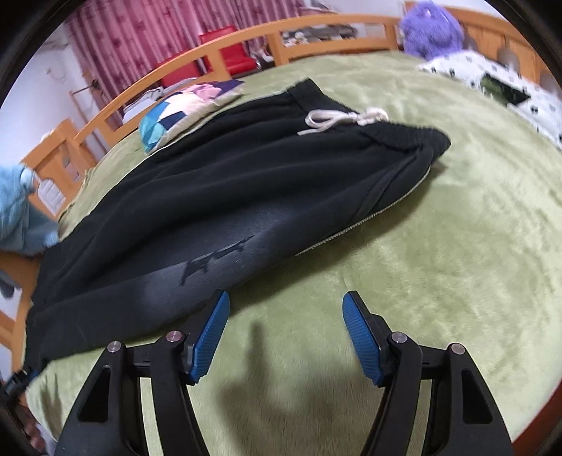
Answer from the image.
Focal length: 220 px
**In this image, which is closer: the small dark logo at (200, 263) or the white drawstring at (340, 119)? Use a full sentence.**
Checking the small dark logo at (200, 263) against the white drawstring at (340, 119), the one with less depth is the small dark logo.

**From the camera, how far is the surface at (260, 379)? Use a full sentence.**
The z-distance from the camera to the surface at (260, 379) is 12.4 centimetres.

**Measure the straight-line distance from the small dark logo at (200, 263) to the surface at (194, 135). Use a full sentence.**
The surface at (194, 135) lies at a distance from the small dark logo at (200, 263) of about 32.6 centimetres.

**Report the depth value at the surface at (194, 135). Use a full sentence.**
Measured from the camera, the surface at (194, 135) is 36.1 centimetres away.

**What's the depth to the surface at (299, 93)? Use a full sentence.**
Measured from the camera, the surface at (299, 93) is 32.6 centimetres away.

